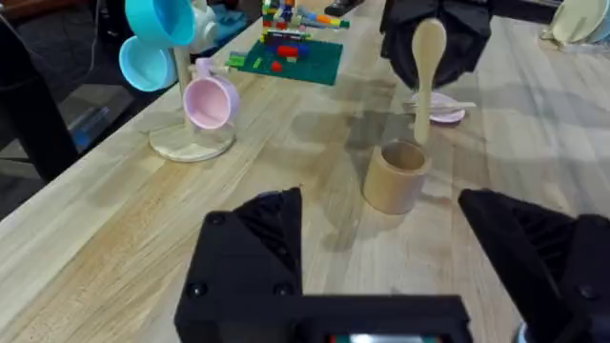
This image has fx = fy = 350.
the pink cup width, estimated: 5.5 cm
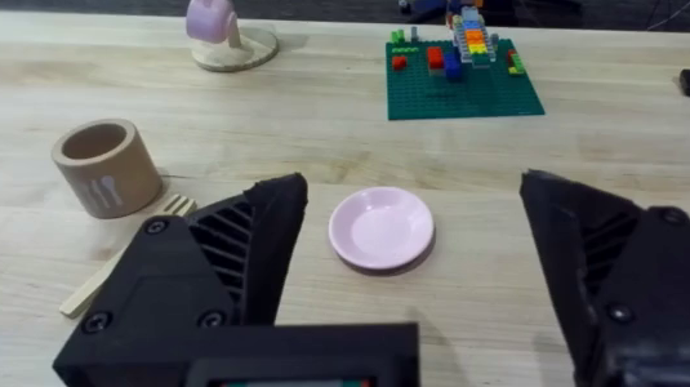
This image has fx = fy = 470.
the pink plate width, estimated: 7.9 cm
